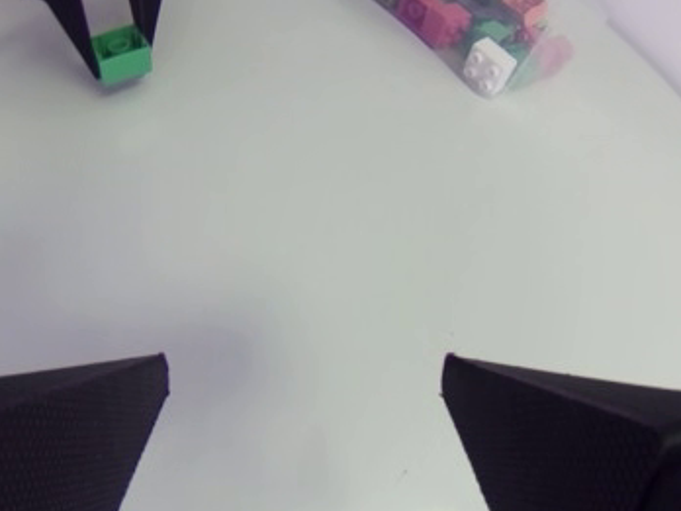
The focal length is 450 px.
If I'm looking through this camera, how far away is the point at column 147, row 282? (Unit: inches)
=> Roughly 7.9 inches.
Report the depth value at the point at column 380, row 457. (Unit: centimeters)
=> 18.9 centimeters, roughly.
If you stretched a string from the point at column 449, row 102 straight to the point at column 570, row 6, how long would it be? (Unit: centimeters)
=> 11.7 centimeters or so.
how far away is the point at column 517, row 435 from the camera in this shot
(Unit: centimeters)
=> It's roughly 7.2 centimeters from the lens.
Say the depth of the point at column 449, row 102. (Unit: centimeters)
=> The depth is 30.7 centimeters.
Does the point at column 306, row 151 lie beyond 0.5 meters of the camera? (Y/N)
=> N.
